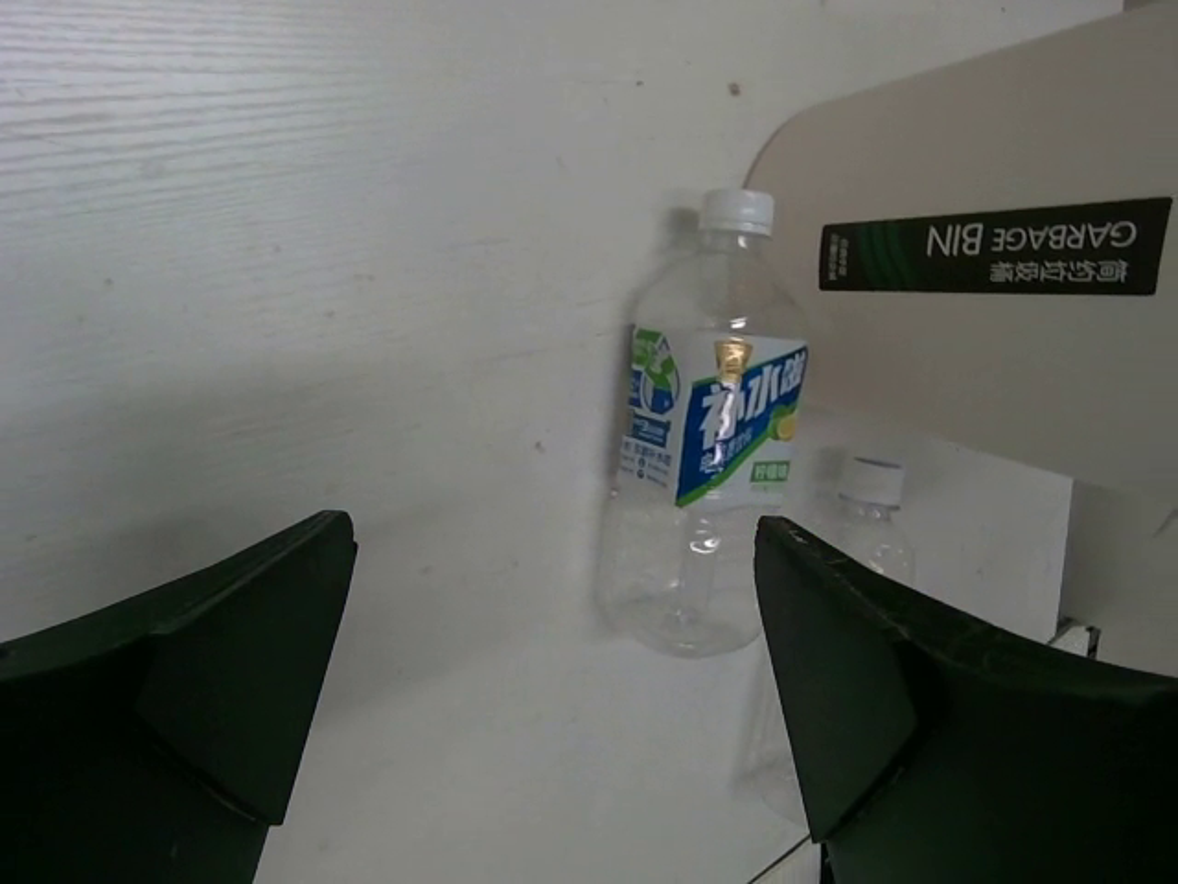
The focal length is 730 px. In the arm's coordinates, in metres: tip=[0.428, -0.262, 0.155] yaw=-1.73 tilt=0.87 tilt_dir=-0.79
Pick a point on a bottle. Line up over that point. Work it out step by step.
Bottle: pixel (718, 348)
Where the gripper would land: (338, 425)
Error right in the image ~ 0.129 m
Error up in the image ~ 0.027 m
Image right, in the arm's axes = (cos(yaw), sin(yaw)) = (cos(-1.73), sin(-1.73)) = (-0.159, -0.987)
Image up, in the arm's axes = (-sin(yaw), cos(yaw)) = (0.987, -0.159)
Move = error right * image right + error up * image up = 0.129 * (-0.159, -0.987) + 0.027 * (0.987, -0.159) = (0.006, -0.132) m
New position = tip + move = (0.428, -0.262) + (0.006, -0.132) = (0.434, -0.394) m
Distance to move = sqrt(0.006**2 + (-0.132)**2) = 0.132 m
Lined up before moving (within 0.02 m)? 0.132 >= 0.02, so no
